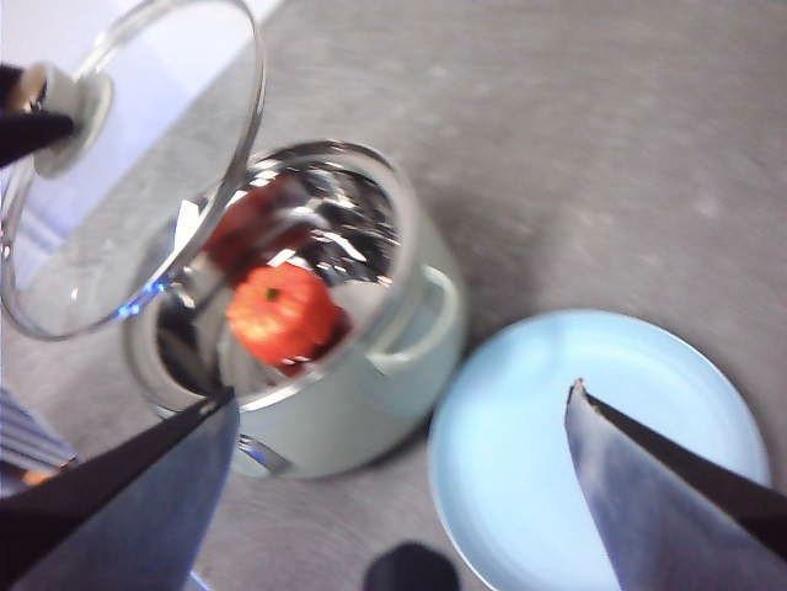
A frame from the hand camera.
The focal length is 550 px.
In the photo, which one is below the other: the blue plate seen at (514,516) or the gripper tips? The blue plate seen at (514,516)
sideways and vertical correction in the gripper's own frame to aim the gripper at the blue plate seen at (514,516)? 0.074 m to the right, then 0.196 m down
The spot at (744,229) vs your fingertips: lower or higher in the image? Higher
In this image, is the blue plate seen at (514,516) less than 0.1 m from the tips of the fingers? No
